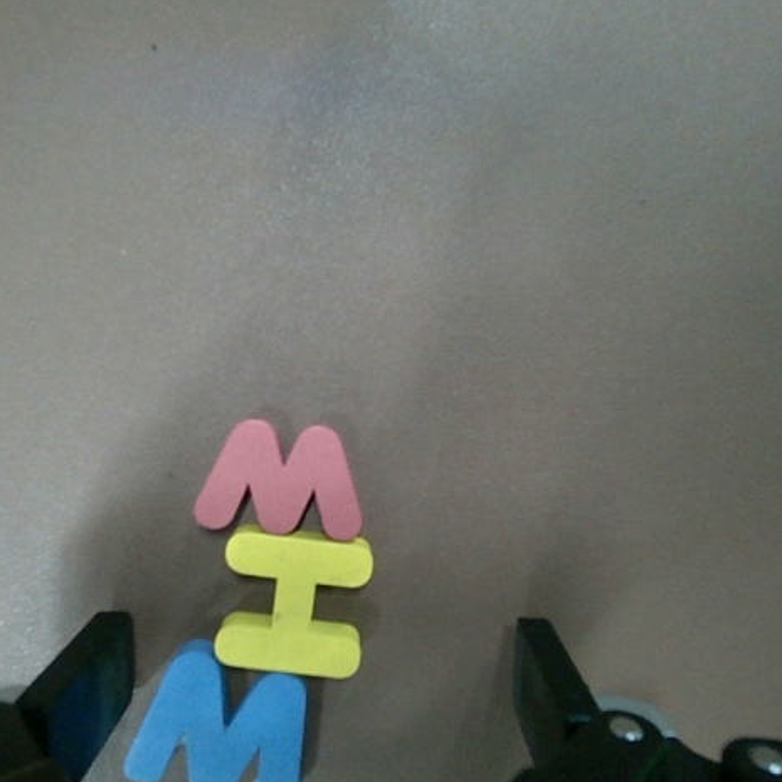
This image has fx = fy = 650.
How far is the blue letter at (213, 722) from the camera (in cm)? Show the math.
Real span ≈ 3.4 cm
Edge pixels: (150, 706), (301, 744)
Apparent span = sqrt((301 - 150)^2 + (744 - 706)^2) = 156 px
Depth = focal length * real span / apparent span = 650 * 3.4 / 156 = 14.2 cm
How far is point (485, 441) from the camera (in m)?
0.15
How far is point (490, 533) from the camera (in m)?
0.15
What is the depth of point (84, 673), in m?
0.13
